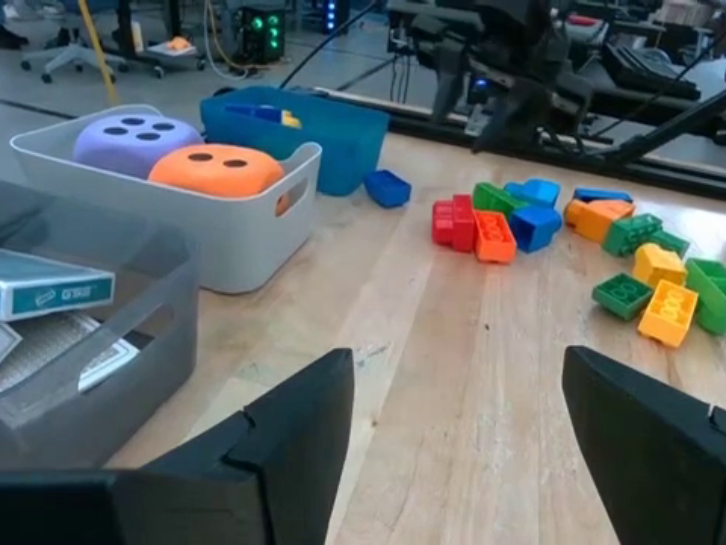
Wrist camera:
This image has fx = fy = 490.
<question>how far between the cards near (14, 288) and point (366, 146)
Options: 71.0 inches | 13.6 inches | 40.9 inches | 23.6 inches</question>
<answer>13.6 inches</answer>
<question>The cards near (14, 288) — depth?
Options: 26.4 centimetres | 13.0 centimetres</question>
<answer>26.4 centimetres</answer>
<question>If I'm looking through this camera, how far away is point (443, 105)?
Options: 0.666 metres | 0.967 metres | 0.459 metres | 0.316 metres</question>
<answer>0.459 metres</answer>
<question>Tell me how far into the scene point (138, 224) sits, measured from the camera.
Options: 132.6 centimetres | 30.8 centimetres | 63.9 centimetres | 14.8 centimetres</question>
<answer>30.8 centimetres</answer>
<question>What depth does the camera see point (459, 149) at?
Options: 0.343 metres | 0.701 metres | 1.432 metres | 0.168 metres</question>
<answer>0.701 metres</answer>
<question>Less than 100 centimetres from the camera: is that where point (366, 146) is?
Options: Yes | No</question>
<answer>Yes</answer>
